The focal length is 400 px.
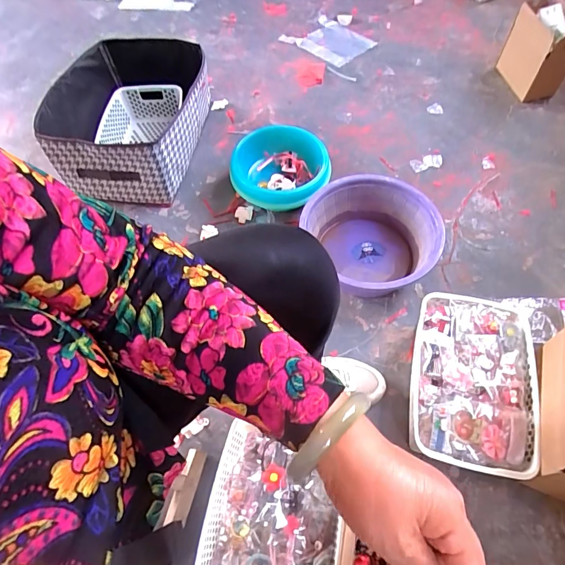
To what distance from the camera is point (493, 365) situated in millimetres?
682

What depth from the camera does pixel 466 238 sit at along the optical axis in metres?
0.935

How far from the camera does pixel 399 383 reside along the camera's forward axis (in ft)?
2.509

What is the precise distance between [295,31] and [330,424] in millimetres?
1695

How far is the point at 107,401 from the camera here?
0.259 m

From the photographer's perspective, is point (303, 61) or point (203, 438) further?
point (303, 61)

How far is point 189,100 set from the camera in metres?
1.025

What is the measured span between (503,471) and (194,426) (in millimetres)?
520

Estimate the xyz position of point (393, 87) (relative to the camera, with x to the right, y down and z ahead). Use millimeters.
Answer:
(327, -575, 1169)

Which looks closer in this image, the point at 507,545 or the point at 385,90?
the point at 507,545

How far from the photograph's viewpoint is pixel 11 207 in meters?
0.214

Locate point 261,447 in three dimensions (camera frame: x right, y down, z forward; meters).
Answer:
(-0.035, 0.271, 0.652)

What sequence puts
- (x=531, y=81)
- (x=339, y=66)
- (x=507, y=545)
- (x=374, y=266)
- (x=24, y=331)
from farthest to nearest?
(x=339, y=66) → (x=531, y=81) → (x=374, y=266) → (x=507, y=545) → (x=24, y=331)

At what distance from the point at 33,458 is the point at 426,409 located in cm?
59.7

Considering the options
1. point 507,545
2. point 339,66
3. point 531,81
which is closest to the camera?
point 507,545

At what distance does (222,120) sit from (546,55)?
0.892 m

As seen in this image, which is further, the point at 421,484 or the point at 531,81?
the point at 531,81

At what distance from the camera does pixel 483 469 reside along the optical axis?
1.987ft

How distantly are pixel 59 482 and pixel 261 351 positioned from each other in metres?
0.135

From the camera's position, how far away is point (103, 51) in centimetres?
119.1

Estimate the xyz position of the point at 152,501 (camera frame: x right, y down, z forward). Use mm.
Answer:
(-119, 201, 363)

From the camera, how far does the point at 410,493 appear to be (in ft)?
0.741

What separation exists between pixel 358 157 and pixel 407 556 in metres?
1.008
